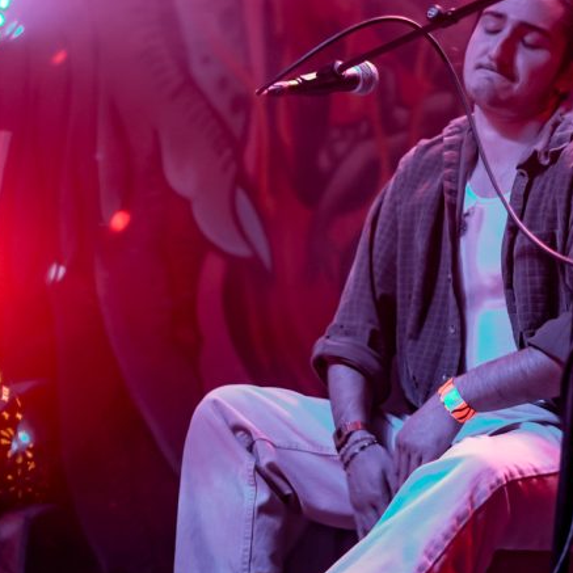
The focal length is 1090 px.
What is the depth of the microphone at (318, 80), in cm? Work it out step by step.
Edge pixels: (265, 86), (378, 83)
Real span across the line of sight ≈ 20.3 cm
Span in the image = √((378 - 265)² + (86 - 83)²) = 113 px
Distance = focal length · real span / span in the image = 1090 · 20.3 / 113 = 195.8 cm
